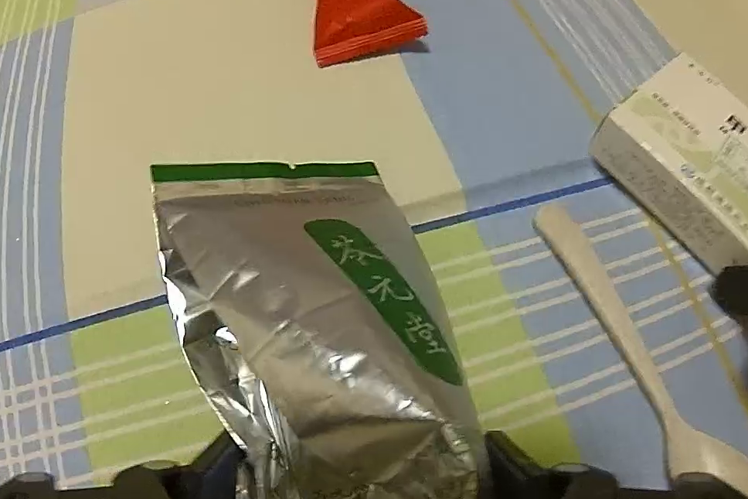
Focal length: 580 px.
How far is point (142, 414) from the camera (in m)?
0.167
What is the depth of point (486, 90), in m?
0.224
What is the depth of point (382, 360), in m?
0.126
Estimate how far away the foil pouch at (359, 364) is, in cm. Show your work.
Physical size ~ 6.1 cm
Opposite edges: (213, 408), (453, 336)
Apparent size = sqrt((453 - 213)**2 + (408 - 336)**2) = 251 px
Distance from the camera = focal length * physical size / apparent size = 580 * 6.1 / 251 = 14.1 cm
